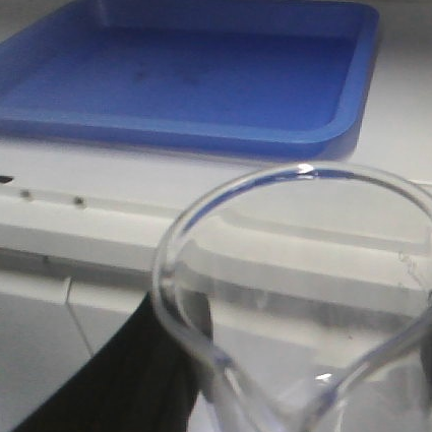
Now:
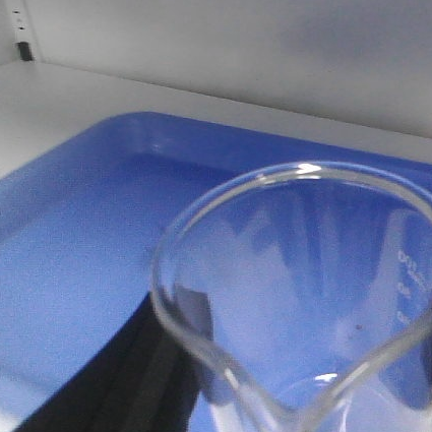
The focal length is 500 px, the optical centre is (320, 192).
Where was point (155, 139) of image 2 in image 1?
[114, 14]
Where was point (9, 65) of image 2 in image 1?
out of view
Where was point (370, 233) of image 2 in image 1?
moved
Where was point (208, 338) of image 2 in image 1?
on the gripper
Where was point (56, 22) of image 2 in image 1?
out of view
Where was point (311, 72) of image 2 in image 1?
out of view
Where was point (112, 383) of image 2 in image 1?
on the gripper
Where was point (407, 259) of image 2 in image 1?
moved
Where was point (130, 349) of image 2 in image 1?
on the gripper
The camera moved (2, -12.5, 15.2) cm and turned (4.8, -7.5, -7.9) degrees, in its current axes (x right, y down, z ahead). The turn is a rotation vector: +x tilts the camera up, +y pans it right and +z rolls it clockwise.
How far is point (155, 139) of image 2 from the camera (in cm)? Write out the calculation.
Match in image 1: (114, 14)
Lens distortion: small
Corrected for the turn = (114, 14) rotated by (-4.8, 7.5, 7.9) degrees = (213, 46)
Parallax in y = 46 - 139 = -93 px
Pixels from centre = 46 - 192 = -146 px
Depth = (focal length * move down - pixels from centre * move ahead) / parallax = (500 * (-12.5) - (-146) * 15.2) / (-93) = (-6250 - (-2219.2)) / (-93) = -4030.8 / (-93) = 43.3 cm
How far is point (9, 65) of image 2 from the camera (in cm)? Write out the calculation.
Match in image 1: out of view, so can't triangulate
Depth ≈ 63.8 cm
